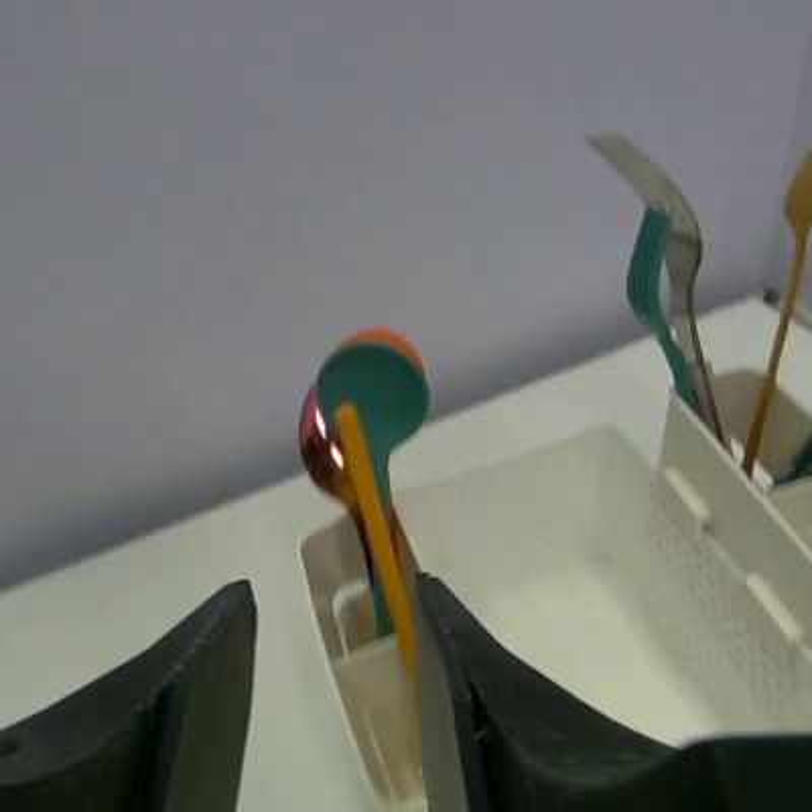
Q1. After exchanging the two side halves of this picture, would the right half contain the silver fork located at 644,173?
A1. no

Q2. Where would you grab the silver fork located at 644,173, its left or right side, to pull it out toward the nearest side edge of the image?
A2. right

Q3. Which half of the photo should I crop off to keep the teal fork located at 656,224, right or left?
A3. left

